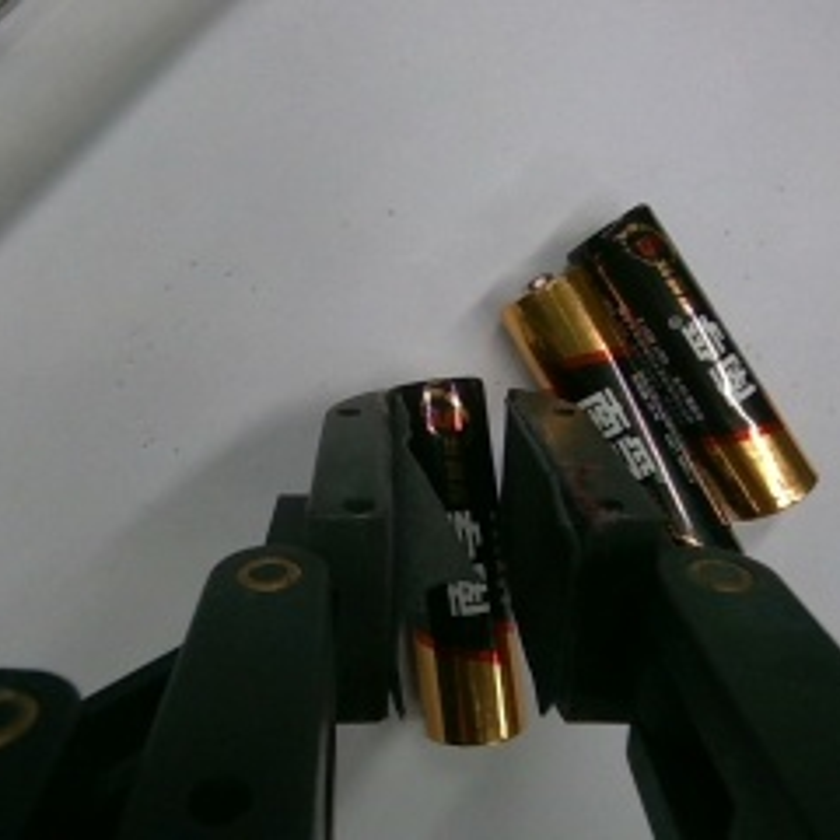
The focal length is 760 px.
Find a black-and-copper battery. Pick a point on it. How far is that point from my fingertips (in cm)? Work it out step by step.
Where the fingertips would meet: at (440, 471), depth ≈ 11.4 cm
Black-and-copper battery: at (736, 435), depth ≈ 10.9 cm
Ahead = object depth - fingertip depth = 10.9 - 11.4 = -0.5 cm
Right of the fingertips ≈ 4.2 cm
Down from the fingertips ≈ -0.5 cm
Straight-line distance = √(ahead² + right² + down²) = √((-0.5)² + 4.2² + (-0.5)²) = 4.3 cm
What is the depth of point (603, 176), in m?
0.123
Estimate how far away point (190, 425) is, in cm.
10.9
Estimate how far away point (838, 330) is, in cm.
12.9
